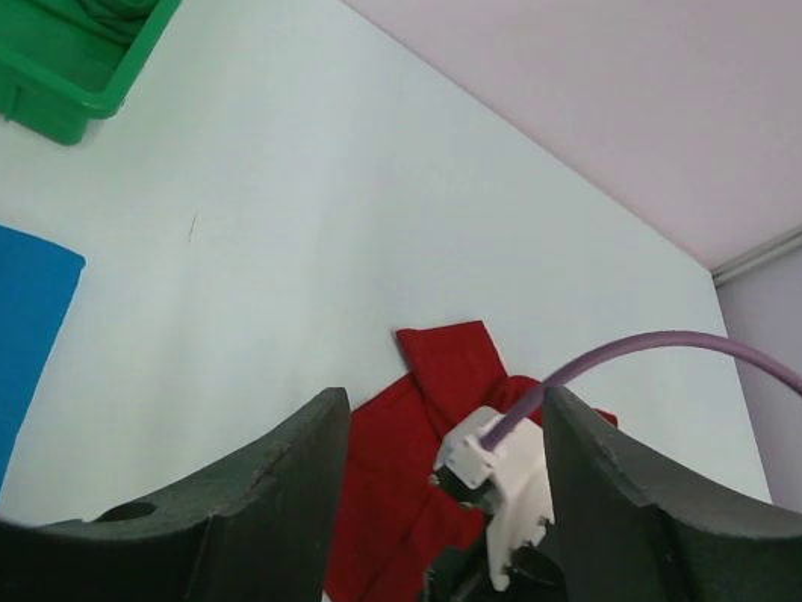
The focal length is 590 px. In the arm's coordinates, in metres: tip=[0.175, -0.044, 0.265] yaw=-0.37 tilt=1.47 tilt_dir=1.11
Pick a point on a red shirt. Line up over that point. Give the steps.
Red shirt: at (445, 359)
Going straight down, the gripper lands at: (150, 561)
Offset right in the picture ≈ 0.202 m
Offset up in the picture ≈ 0.193 m
Picture right, in the arm's axes = (cos(yaw), sin(yaw)) = (cos(-0.37), sin(-0.37)) = (0.932, -0.362)
Picture up, in the arm's axes = (-sin(yaw), cos(yaw)) = (0.362, 0.932)
Move = offset right × picture right + offset up × picture up = 0.202 × (0.932, -0.362) + 0.193 × (0.362, 0.932) = (0.258, 0.107) m
New position = tip + move = (0.175, -0.044) + (0.258, 0.107) = (0.433, 0.063) m
Distance to move = √(0.258² + 0.107²) = 0.279 m
Lined up before moving (within 0.02 m)? 0.279 ≥ 0.02, so no
